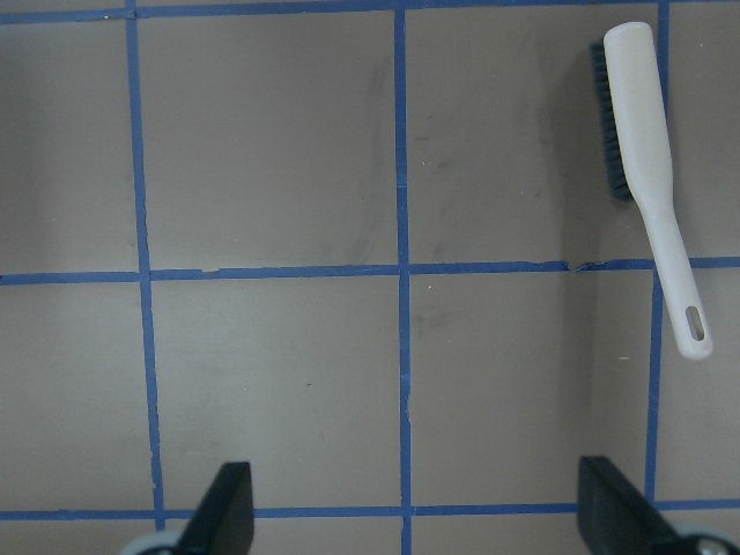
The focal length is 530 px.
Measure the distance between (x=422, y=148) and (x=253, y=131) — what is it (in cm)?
15.6

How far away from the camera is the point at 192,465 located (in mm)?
525

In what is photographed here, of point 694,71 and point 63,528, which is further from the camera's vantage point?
point 63,528

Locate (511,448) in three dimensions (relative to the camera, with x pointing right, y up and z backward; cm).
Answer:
(13.1, -17.0, -52.2)

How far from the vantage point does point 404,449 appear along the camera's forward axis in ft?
1.716

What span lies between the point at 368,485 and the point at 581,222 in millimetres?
326

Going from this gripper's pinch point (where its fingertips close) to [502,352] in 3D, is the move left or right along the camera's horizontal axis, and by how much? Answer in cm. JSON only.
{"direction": "right", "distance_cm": 10.9}

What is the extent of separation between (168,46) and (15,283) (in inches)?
10.52

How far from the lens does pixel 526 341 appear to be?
51.2cm

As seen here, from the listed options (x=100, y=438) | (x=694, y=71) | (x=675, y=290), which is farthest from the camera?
(x=100, y=438)

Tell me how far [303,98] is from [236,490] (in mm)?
419

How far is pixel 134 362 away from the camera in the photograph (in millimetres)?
515

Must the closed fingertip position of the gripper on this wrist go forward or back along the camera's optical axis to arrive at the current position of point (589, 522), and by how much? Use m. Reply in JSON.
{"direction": "back", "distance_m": 0.021}

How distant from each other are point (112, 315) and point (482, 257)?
35.7cm

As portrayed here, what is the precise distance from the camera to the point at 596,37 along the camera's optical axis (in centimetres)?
48.0

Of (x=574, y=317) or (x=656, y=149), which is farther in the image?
(x=574, y=317)

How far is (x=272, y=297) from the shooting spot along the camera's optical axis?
1.667 feet

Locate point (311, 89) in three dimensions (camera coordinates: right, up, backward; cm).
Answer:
(-6.0, 16.8, -48.8)

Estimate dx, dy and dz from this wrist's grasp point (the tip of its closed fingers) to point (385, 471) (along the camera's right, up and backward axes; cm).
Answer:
(-0.2, -13.4, -36.5)

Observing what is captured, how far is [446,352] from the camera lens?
51.3cm

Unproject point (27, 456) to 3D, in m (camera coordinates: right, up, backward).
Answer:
(-0.346, -0.180, -0.526)

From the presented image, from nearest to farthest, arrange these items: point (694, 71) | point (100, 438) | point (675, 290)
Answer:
point (675, 290)
point (694, 71)
point (100, 438)

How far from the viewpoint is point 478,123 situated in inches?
19.29

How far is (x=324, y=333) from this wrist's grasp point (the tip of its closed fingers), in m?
0.357

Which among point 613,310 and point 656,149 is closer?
point 656,149

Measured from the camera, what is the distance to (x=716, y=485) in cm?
52.3

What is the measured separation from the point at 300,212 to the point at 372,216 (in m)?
0.068
